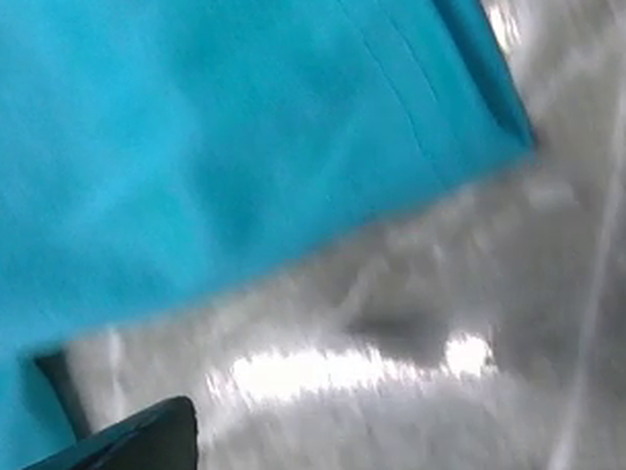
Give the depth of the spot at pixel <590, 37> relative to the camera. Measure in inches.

Close to 5.4 in.

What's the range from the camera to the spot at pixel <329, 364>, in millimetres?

The depth is 175 mm.

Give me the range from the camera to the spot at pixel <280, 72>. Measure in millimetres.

Close to 156 mm.

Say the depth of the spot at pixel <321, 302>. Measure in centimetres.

Close to 17.2 cm.

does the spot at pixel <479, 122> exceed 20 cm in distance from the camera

No

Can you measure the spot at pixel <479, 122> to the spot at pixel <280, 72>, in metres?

Approximately 0.038 m.

